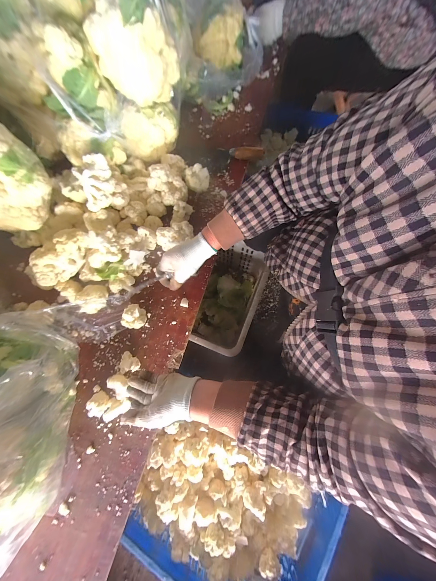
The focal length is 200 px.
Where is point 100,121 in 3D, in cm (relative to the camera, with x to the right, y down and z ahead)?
(-27.2, -39.1, 45.8)

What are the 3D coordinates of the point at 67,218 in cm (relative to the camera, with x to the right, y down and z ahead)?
(-36.0, -17.1, 47.1)

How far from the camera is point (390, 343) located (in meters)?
0.164

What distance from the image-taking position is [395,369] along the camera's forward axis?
16.2 centimetres

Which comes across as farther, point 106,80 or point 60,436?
point 106,80

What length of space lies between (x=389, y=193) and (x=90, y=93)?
586 mm

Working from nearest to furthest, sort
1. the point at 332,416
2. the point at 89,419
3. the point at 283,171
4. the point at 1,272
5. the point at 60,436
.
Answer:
the point at 332,416 → the point at 283,171 → the point at 60,436 → the point at 89,419 → the point at 1,272

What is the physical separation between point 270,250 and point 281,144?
2.431 ft

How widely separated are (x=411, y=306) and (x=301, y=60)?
1.019m

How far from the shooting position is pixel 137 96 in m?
0.462

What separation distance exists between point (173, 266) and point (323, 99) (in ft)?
3.250

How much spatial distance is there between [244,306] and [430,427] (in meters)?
0.691

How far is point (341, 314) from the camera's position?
0.225 m

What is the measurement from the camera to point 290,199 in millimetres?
336

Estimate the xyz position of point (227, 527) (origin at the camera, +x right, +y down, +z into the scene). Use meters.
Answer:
(0.021, 0.538, 0.449)

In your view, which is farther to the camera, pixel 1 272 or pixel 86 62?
pixel 1 272

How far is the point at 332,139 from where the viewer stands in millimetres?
249

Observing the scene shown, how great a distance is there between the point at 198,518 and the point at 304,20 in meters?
1.442

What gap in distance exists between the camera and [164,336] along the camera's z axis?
1.569 ft

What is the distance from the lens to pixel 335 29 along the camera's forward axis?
59.4 cm

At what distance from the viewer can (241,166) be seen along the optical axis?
628mm

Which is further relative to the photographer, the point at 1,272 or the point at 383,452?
the point at 1,272

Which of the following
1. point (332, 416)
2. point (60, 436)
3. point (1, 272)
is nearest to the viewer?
point (332, 416)
